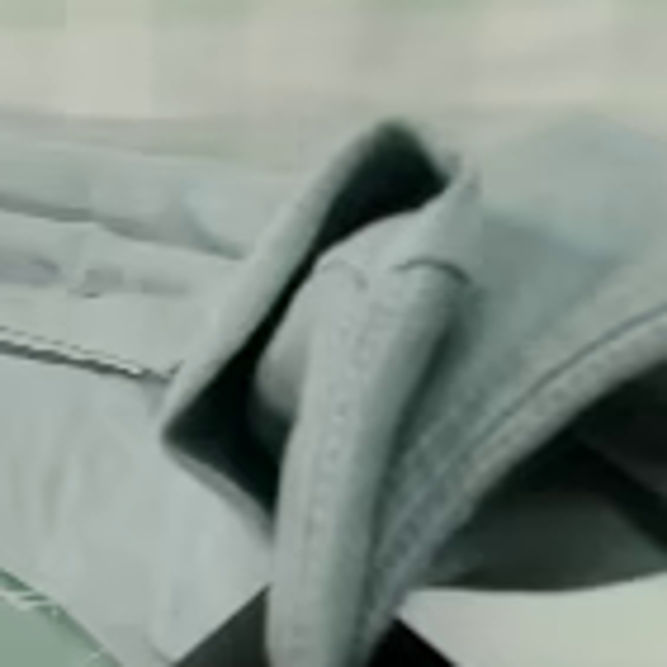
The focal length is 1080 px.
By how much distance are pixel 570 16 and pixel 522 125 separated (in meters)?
0.031

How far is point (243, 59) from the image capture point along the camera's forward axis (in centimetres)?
36.0

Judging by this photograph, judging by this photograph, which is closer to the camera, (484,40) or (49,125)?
(484,40)

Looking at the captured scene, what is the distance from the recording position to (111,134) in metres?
0.388

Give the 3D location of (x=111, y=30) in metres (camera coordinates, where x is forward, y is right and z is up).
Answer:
(0.385, -0.078, 0.106)

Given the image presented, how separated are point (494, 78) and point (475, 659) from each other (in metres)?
0.174

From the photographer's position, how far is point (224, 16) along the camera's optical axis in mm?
362

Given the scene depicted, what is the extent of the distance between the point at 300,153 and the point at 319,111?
1.5 cm

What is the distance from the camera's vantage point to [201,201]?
14.54 inches

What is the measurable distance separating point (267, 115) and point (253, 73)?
1.5 centimetres

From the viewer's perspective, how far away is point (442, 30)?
326 millimetres

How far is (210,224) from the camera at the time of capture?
14.50 inches

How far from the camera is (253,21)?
0.357 m

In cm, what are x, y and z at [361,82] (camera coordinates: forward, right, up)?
(34.0, 0.9, 7.7)

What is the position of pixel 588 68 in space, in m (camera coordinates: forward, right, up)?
(0.306, 0.070, 0.073)

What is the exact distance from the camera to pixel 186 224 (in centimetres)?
37.4

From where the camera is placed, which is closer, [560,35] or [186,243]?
[560,35]

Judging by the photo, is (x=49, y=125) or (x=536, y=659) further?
(x=49, y=125)

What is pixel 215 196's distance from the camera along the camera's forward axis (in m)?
0.367

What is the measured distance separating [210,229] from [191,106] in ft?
0.138
